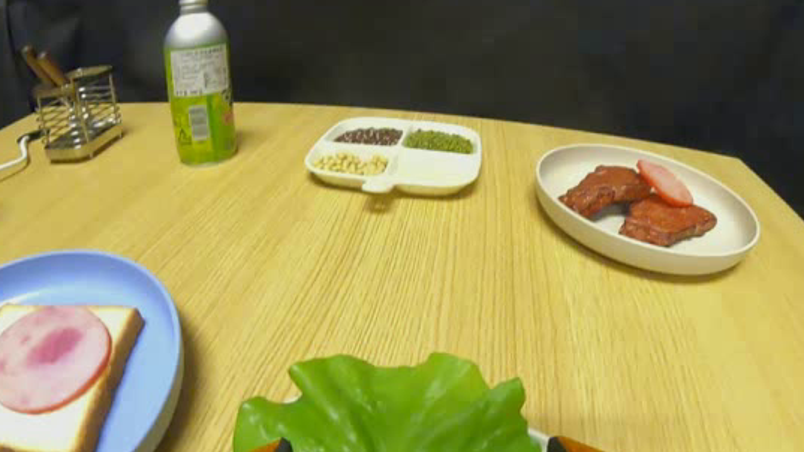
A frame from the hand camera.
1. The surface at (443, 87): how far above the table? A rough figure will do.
3 centimetres
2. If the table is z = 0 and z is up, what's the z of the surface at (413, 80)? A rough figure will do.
4 centimetres
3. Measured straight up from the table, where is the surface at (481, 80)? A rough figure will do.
5 centimetres
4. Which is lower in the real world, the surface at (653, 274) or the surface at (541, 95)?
the surface at (653, 274)
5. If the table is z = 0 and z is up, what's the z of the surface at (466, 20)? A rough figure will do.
14 centimetres
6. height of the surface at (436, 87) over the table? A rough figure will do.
3 centimetres
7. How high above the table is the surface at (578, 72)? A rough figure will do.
8 centimetres
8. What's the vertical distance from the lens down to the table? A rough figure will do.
19 centimetres
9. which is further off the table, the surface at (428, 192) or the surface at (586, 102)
the surface at (586, 102)
